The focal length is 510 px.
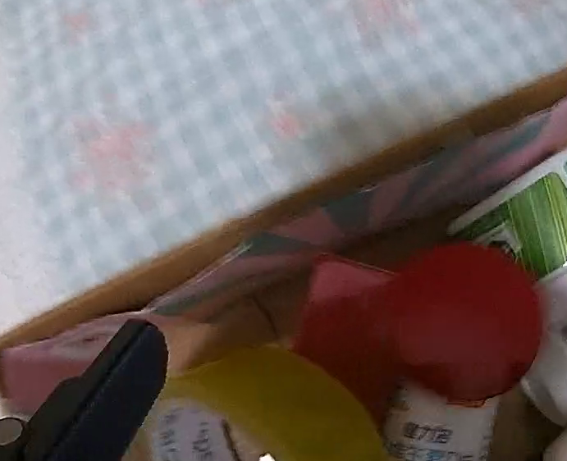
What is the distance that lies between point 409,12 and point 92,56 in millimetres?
190

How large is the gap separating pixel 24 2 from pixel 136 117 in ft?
0.46

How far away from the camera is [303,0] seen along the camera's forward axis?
27.0 cm

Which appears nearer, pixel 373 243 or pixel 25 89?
pixel 373 243

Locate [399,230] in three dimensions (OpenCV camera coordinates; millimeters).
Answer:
(51, 0, 222)

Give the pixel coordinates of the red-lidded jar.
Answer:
(463, 327)

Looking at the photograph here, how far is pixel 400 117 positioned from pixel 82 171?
17.6 cm

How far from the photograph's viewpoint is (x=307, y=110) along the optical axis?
0.847 ft

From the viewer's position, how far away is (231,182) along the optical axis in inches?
10.07

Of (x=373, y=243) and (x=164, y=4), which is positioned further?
(x=164, y=4)

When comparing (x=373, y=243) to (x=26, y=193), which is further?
(x=26, y=193)

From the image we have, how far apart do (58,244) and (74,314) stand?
0.413ft

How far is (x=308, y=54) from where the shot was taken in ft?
0.86

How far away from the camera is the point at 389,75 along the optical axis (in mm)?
257

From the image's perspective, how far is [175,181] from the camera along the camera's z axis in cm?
25.9

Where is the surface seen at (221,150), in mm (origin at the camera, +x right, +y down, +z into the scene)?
(-32, -41, 259)

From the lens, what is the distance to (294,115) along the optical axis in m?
0.26

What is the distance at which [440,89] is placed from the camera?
254 mm
